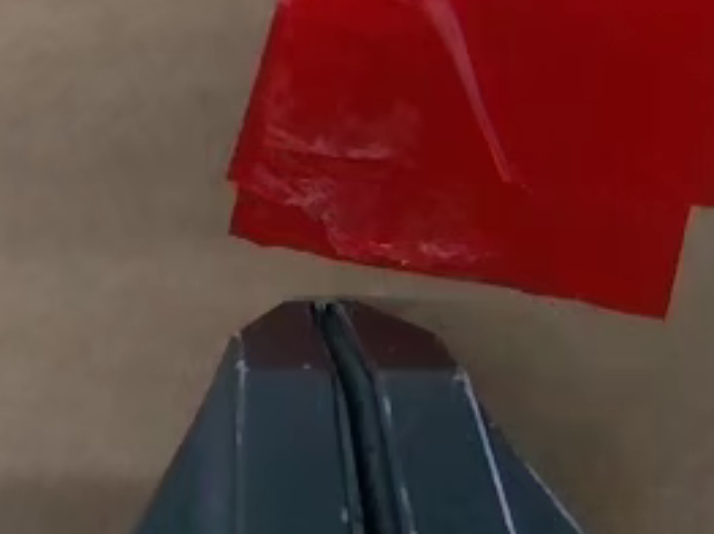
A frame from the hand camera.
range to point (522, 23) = 0.109 meters
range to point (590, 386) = 0.099 meters
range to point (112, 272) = 0.104 meters
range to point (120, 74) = 0.111 meters
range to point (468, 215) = 0.104 meters
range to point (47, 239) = 0.106 meters
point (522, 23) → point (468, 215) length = 0.021 meters
